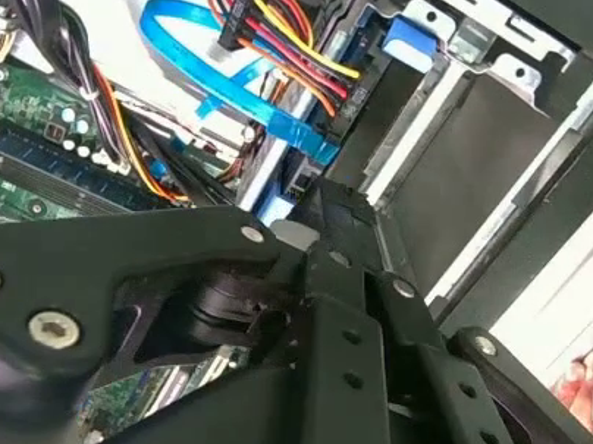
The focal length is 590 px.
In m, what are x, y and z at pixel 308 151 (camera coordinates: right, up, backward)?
(0.004, 0.024, -0.204)

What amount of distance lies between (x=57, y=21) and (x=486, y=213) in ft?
0.631

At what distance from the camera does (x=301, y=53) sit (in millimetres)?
194

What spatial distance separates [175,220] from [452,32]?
128mm

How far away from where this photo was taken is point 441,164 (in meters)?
0.328

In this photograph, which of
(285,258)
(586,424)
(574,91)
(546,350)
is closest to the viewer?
(285,258)

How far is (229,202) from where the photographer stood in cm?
30.5

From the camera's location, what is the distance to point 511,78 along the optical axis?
196 mm

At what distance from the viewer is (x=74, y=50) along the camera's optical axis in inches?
10.68

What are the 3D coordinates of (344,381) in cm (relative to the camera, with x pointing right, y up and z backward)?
(0.7, -2.2, -7.8)

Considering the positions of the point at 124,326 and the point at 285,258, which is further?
the point at 285,258

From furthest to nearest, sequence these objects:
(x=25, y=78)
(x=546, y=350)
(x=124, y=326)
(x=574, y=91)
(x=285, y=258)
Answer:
(x=546, y=350) → (x=25, y=78) → (x=574, y=91) → (x=285, y=258) → (x=124, y=326)

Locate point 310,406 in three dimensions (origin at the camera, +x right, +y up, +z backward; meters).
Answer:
(0.002, -0.023, -0.071)

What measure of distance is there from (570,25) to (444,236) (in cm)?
12.1

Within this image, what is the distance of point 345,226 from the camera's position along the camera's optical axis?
5.64 inches

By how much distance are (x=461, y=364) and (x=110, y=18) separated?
31.0 centimetres

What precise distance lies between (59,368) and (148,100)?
315 mm

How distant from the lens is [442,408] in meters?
0.086

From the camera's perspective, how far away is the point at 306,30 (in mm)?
248

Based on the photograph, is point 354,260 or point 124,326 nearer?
point 124,326

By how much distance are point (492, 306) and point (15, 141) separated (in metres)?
0.277

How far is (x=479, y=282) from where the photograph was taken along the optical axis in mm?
213

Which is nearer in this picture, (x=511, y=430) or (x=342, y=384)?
(x=342, y=384)
